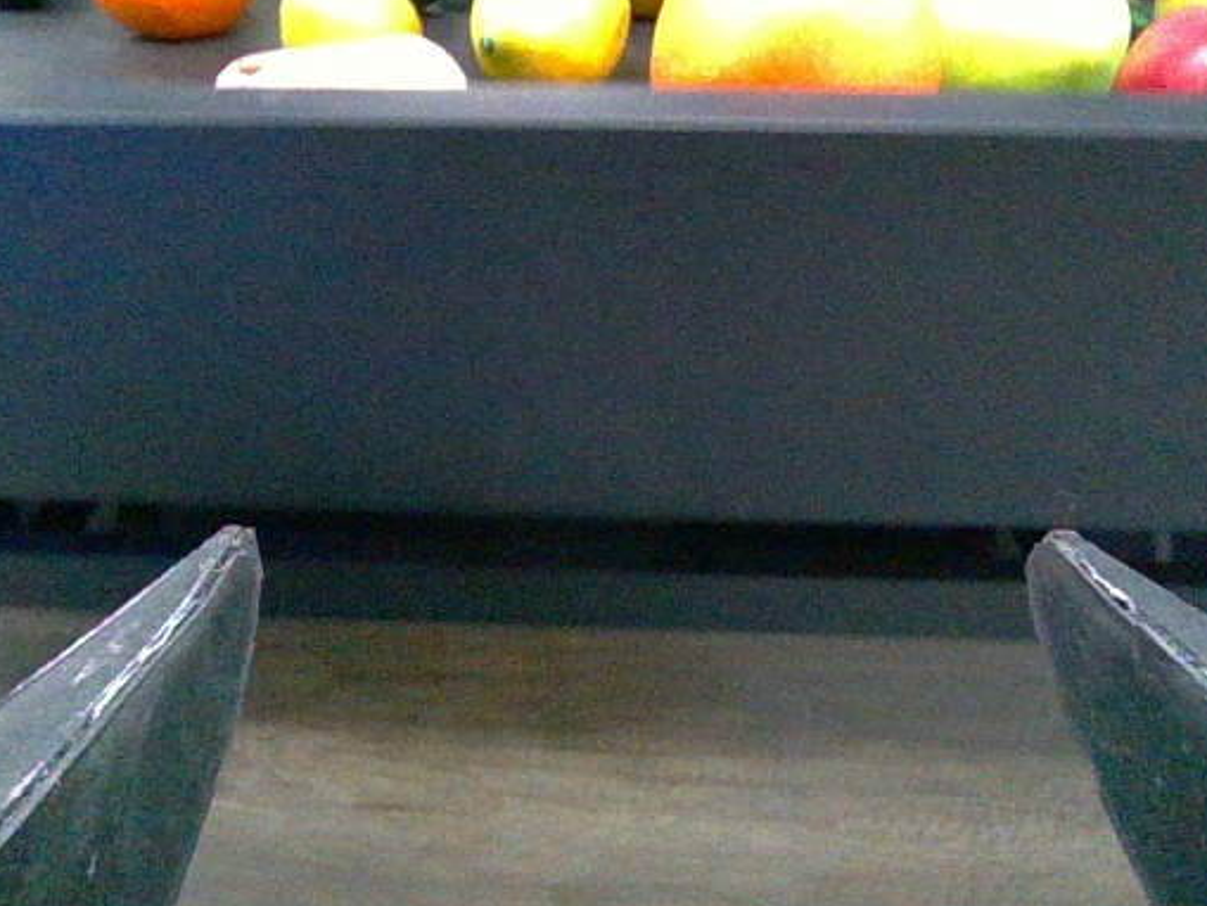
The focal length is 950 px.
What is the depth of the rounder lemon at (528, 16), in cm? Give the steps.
Actual size ≈ 7.0 cm
Opposite edges: (470, 16), (629, 16)
Size in pixels = 629 − 470 = 159 px
Distance from the camera = focal length × actual size / size in pixels = 950 × 7.0 / 159 = 41.8 cm
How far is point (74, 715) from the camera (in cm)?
7.0
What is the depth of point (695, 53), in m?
0.269
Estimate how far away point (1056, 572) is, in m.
0.096
